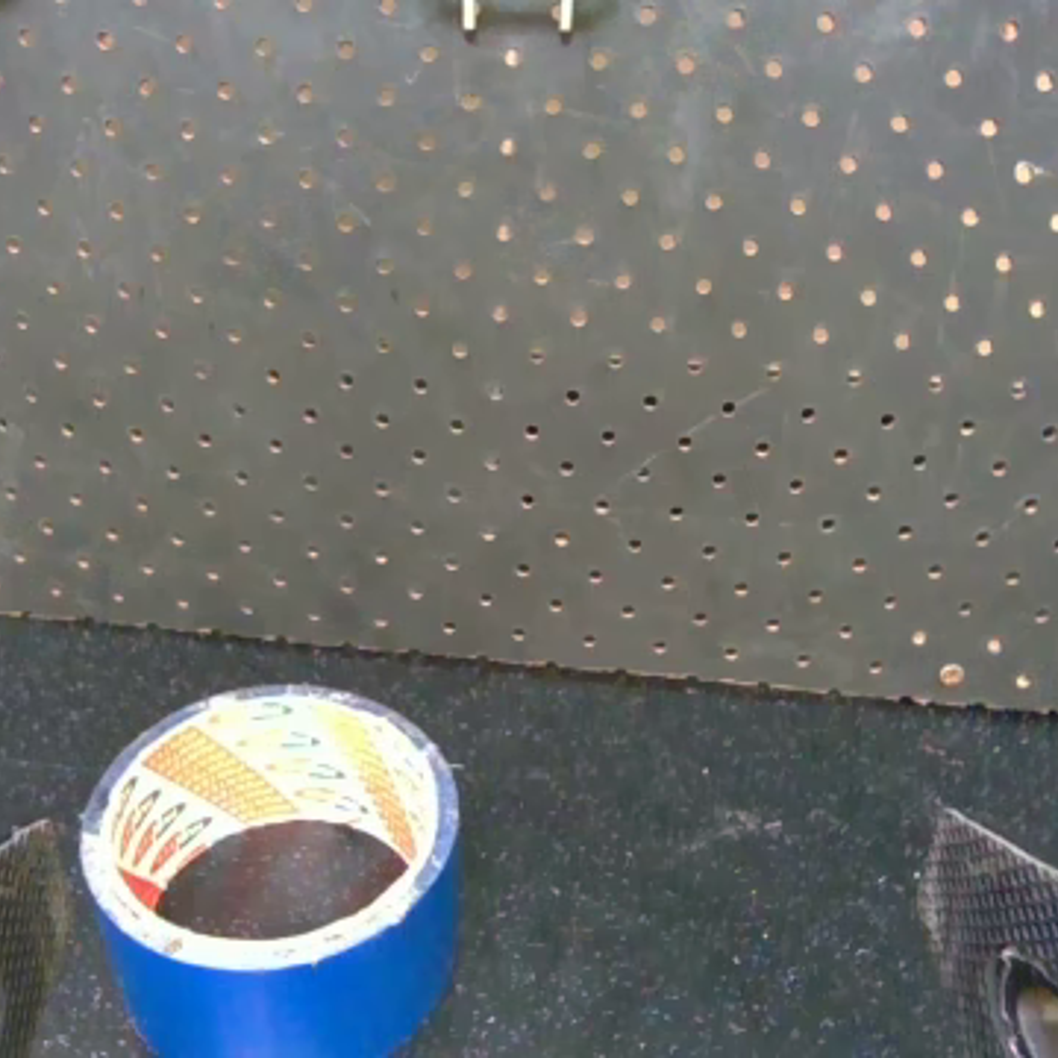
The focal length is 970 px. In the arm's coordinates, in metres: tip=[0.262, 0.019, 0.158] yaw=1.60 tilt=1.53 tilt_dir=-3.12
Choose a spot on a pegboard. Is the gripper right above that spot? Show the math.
Pegboard: at (783, 342)
Spot straight below the gripper: below the image
Offset right in the image: about 0.088 m
Offset up in the image: about 0.224 m
Image right, in the arm's axes = (cos(yaw), sin(yaw)) = (cos(1.60), sin(1.60)) = (-0.029, 1.000)
Image up, in the arm's axes = (-sin(yaw), cos(yaw)) = (-1.000, -0.029)
Move = offset right * image right + offset up * image up = 0.088 * (-0.029, 1.000) + 0.224 * (-1.000, -0.029) = (-0.227, 0.082) m
Goal = tip + move = (0.262, 0.019) + (-0.227, 0.082) = (0.035, 0.101) m
Length of the move = sqrt((-0.227)^2 + 0.082^2) = 0.241 m
Lined up (within 0.02 m)? 0.241 >= 0.02, so no
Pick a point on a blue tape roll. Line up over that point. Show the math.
Blue tape roll: at (327, 994)
Spot straight below the gripper: below the image
Offset right in the image: about -0.033 m
Offset up in the image: about 0.057 m
Image right, in the arm's axes = (cos(yaw), sin(yaw)) = (cos(1.60), sin(1.60)) = (-0.029, 1.000)
Image up, in the arm's axes = (-sin(yaw), cos(yaw)) = (-1.000, -0.029)
Move = offset right * image right + offset up * image up = -0.033 * (-0.029, 1.000) + 0.057 * (-1.000, -0.029) = (-0.056, -0.035) m
Goal = tip + move = (0.262, 0.019) + (-0.056, -0.035) = (0.206, -0.016) m
Length of the move = sqrt((-0.056)^2 + (-0.035)^2) = 0.066 m
Already lined up (within 0.02 m)? 0.066 >= 0.02, so no
